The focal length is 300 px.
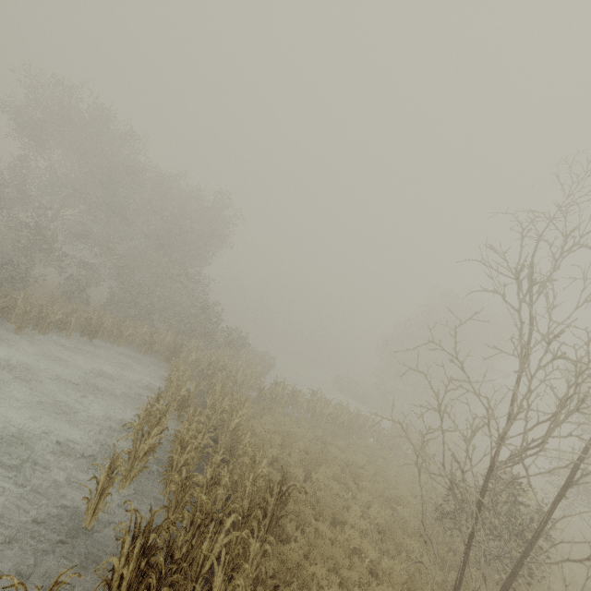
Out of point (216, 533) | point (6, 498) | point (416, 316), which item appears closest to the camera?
point (216, 533)

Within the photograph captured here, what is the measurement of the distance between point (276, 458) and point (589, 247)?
12.0 metres

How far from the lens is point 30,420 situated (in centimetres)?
830

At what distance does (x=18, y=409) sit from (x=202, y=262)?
23052mm

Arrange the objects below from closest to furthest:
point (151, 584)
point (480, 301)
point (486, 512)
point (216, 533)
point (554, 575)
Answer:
point (151, 584) → point (216, 533) → point (486, 512) → point (554, 575) → point (480, 301)

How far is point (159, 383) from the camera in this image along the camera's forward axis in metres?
15.2

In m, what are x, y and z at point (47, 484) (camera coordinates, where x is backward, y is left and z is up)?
(-6.39, 5.37, -4.09)

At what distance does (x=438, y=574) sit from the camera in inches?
292

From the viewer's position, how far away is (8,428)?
7.65 meters

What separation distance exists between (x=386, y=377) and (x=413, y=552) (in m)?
33.9

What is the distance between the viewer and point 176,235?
27031 mm

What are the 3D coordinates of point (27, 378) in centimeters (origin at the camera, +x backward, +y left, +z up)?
(-1057, 960, -296)

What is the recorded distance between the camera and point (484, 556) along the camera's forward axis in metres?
9.53

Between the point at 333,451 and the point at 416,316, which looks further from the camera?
the point at 416,316

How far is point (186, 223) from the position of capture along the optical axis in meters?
28.6

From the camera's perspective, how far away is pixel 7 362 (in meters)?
11.2

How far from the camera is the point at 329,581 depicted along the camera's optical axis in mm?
6160

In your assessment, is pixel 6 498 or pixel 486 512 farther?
pixel 486 512

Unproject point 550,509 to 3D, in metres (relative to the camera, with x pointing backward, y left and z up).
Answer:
(-6.33, -5.47, -4.58)

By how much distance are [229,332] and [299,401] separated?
391 inches

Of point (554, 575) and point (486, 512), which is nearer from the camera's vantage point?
point (486, 512)

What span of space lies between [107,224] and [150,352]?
14839 millimetres
